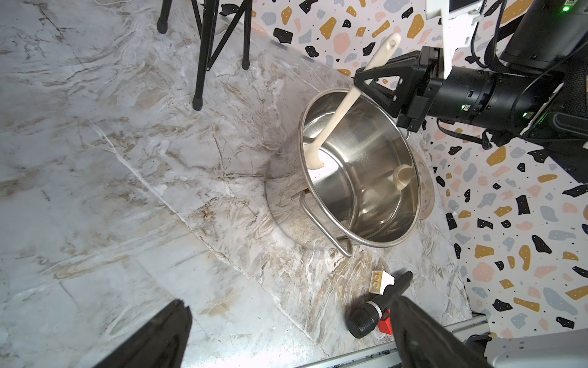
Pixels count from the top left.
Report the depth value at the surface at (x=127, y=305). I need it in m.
0.281 m

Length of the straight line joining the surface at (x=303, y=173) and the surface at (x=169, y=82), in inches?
12.9 in

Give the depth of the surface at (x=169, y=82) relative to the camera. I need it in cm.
39.8 cm

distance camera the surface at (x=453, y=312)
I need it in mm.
583 mm

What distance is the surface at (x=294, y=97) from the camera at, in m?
0.543 m

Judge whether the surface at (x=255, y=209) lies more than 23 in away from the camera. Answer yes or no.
no

